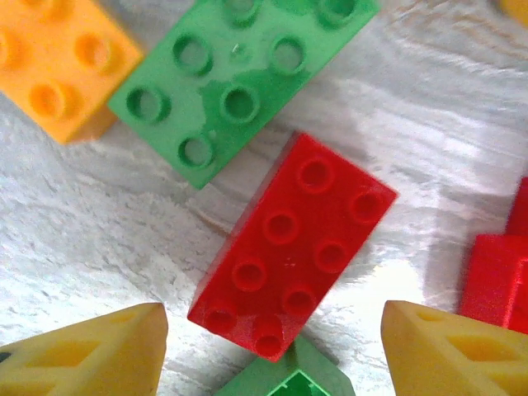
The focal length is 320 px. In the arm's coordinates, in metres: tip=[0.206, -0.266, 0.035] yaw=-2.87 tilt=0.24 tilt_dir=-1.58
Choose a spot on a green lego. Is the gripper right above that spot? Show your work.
Green lego: pixel (303, 373)
Where the gripper would land: (272, 320)
Offset right in the image ≈ 0.009 m
Offset up in the image ≈ -0.018 m
Image right, in the arm's axes = (cos(yaw), sin(yaw)) = (cos(-2.87), sin(-2.87)) = (-0.963, -0.268)
Image up, in the arm's axes = (-sin(yaw), cos(yaw)) = (0.268, -0.963)
Move = offset right × image right + offset up × image up = 0.009 × (-0.963, -0.268) + (-0.018) × (0.268, -0.963) = (-0.013, 0.015) m
Target = tip + move = (0.206, -0.266) + (-0.013, 0.015) = (0.193, -0.251) m
Length of the move = √((-0.013)² + 0.015²) = 0.01985 m
Lined up (within 0.02 m)? 0.01985 < 0.02, so yes
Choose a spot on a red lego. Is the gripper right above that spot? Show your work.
Red lego: pixel (289, 247)
Where the gripper would land: (272, 320)
Offset right in the image ≈ 0.005 m
Offset up in the image ≈ 0.024 m
Image right, in the arm's axes = (cos(yaw), sin(yaw)) = (cos(-2.87), sin(-2.87)) = (-0.963, -0.268)
Image up, in the arm's axes = (-sin(yaw), cos(yaw)) = (0.268, -0.963)
Move = offset right × image right + offset up × image up = 0.005 × (-0.963, -0.268) + 0.024 × (0.268, -0.963) = (0.002, -0.024) m
Target = tip + move = (0.206, -0.266) + (0.002, -0.024) = (0.208, -0.290) m
Length of the move = √(0.002² + (-0.024)²) = 0.024 m
Lined up (within 0.02 m)? 0.024 ≥ 0.02, so no
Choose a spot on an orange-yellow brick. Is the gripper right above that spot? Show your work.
Orange-yellow brick: pixel (67, 55)
Where the gripper would land: (272, 320)
Offset right in the image ≈ -0.048 m
Offset up in the image ≈ 0.070 m
Image right, in the arm's axes = (cos(yaw), sin(yaw)) = (cos(-2.87), sin(-2.87)) = (-0.963, -0.268)
Image up, in the arm's axes = (-sin(yaw), cos(yaw)) = (0.268, -0.963)
Move = offset right × image right + offset up × image up = -0.048 × (-0.963, -0.268) + 0.070 × (0.268, -0.963) = (0.065, -0.055) m
Target = tip + move = (0.206, -0.266) + (0.065, -0.055) = (0.271, -0.321) m
Length of the move = √(0.065² + (-0.055)²) = 0.085 m
Lined up (within 0.02 m)? 0.085 ≥ 0.02, so no
